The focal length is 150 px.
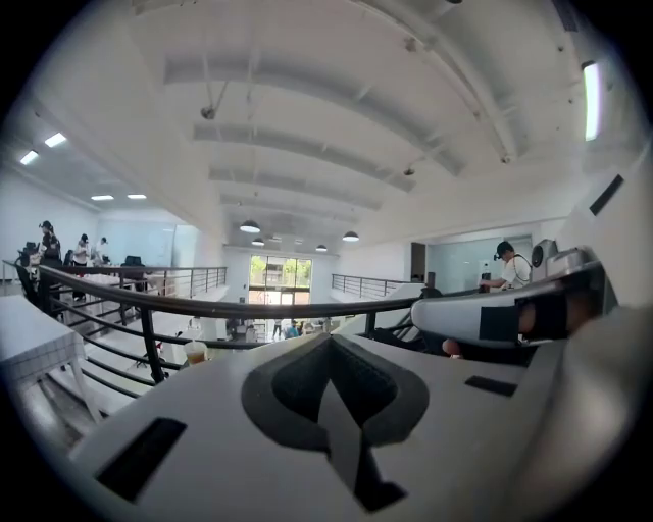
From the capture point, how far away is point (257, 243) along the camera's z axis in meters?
6.228

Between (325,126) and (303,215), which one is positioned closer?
(325,126)

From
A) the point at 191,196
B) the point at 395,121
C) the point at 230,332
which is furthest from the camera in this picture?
the point at 230,332

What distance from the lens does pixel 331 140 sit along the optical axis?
8.977 ft

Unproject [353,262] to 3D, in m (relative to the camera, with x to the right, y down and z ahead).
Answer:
(1.041, 0.158, 6.648)

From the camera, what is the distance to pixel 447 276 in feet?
15.426

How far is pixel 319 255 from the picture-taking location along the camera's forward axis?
7290 mm

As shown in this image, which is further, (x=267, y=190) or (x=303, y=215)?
(x=303, y=215)

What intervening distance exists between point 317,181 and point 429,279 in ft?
13.707

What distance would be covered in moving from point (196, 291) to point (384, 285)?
242.88 inches

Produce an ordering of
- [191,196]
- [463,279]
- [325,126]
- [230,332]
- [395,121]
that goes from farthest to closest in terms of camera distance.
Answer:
[230,332]
[463,279]
[191,196]
[325,126]
[395,121]

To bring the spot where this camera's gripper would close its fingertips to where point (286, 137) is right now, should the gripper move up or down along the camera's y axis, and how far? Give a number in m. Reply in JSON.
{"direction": "up", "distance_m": 2.595}

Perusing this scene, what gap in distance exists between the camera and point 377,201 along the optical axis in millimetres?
5288

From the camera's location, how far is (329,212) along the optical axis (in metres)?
5.955

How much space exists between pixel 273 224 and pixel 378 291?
5104 mm

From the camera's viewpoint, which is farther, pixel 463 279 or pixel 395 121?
pixel 463 279

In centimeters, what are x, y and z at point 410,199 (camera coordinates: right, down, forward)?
(248.9, -183.6, 425.8)

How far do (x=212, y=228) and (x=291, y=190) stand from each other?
10.136 feet

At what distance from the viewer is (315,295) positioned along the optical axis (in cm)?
712.0

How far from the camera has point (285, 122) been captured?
7.424 feet

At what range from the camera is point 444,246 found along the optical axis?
4.934 m

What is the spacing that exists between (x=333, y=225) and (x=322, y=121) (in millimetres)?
5002

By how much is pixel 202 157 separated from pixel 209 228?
233.6cm

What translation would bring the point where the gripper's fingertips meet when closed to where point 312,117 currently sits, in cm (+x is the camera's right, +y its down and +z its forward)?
(-30.6, -255.0, 204.1)

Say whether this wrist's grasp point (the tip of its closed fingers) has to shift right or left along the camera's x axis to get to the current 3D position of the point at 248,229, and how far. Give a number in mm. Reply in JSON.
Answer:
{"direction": "left", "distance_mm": 2187}

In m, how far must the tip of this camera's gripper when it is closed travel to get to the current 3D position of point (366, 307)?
0.969

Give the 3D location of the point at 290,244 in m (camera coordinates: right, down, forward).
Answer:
(-1.808, -0.680, 6.952)
